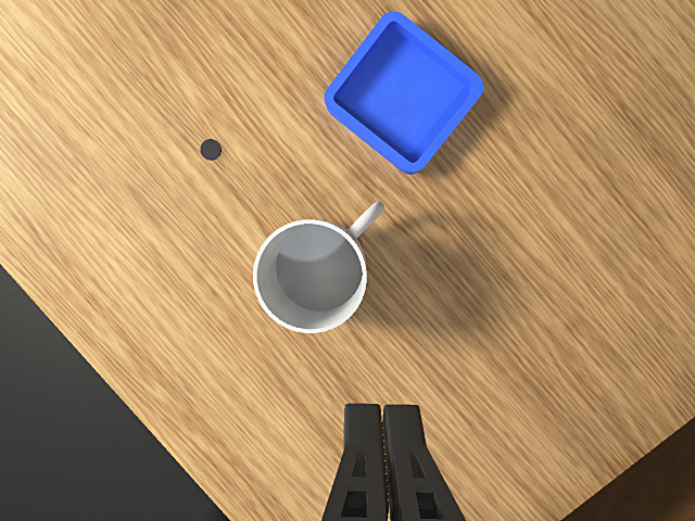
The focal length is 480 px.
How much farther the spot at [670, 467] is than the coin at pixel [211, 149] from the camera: 20.5 cm.
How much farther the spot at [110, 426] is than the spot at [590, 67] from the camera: 75.3 cm.
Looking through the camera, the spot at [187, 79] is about 43.4 cm away.
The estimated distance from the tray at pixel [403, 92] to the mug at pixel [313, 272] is 18.0 cm.
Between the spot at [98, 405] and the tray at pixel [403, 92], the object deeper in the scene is the spot at [98, 405].
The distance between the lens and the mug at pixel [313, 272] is 43.8 cm.
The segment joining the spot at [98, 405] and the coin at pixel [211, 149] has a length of 99.0 cm.
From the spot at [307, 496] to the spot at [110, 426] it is 91.5 cm.
